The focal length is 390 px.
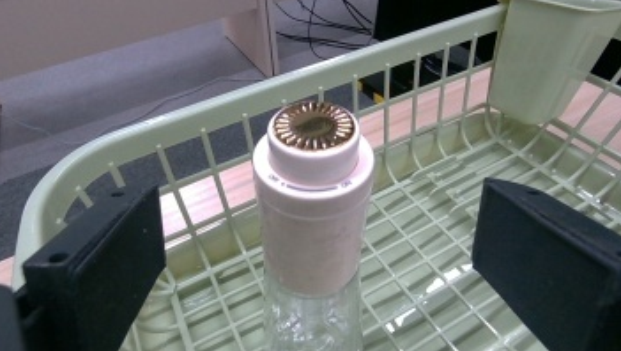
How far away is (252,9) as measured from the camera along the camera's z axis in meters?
1.542

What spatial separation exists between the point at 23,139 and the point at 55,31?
1.783 ft

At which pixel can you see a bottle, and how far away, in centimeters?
[314, 224], 13.1 centimeters

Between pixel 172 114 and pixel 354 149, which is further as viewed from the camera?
pixel 172 114

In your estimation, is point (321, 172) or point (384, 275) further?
point (384, 275)

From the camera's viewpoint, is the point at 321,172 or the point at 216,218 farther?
the point at 216,218

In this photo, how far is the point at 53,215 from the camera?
0.194 m

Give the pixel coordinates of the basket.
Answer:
[179, 132]

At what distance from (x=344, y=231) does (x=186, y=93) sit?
167.3 centimetres

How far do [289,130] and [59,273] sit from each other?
8.2 cm

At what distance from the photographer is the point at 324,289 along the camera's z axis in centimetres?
16.3

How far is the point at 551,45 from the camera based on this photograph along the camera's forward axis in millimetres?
293

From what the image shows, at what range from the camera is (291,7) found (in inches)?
85.97

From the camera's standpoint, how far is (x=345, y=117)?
0.132 meters

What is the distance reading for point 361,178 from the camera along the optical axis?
0.424 feet

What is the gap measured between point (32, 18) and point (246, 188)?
1.206 metres

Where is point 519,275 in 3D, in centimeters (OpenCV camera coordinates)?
(4.6, 2.2, 8.8)

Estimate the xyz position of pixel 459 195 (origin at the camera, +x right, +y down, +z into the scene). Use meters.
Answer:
(0.129, 0.018, 0.342)

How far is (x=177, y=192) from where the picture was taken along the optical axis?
0.860 ft
